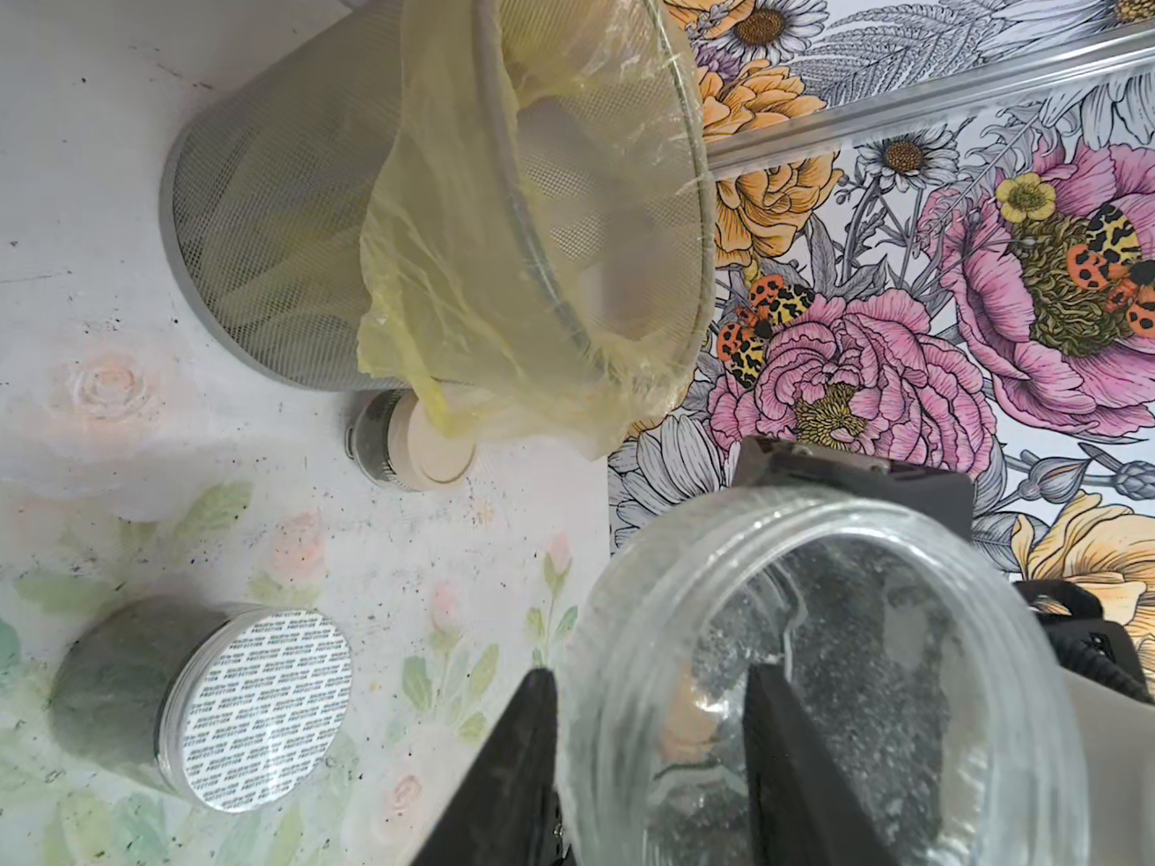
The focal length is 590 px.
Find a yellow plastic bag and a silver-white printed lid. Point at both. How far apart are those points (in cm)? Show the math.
Yellow plastic bag: at (521, 207), depth ≈ 23.5 cm
Silver-white printed lid: at (257, 702), depth ≈ 27.8 cm
Difference across the image ≈ 24.7 cm
Depth difference = 27.8 - 23.5 = 4.3 cm
Straight-line distance = sqrt(difference across the image^2 + depth difference^2) = sqrt(24.7^2 + 4.3^2) = 25.1 cm
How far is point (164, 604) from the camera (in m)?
0.335
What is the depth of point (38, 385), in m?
0.305
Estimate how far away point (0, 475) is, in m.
0.290
